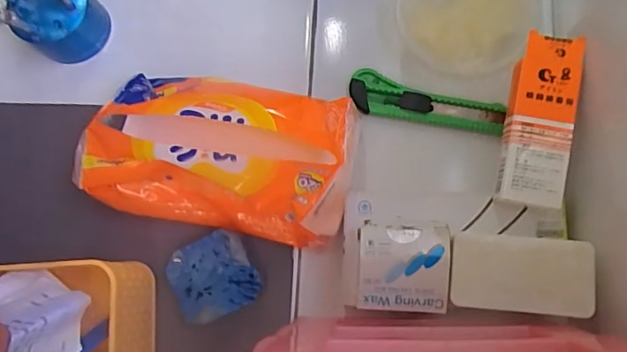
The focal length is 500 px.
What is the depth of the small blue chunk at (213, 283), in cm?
34.7
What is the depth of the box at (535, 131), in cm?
33.9
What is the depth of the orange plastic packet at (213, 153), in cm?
34.0
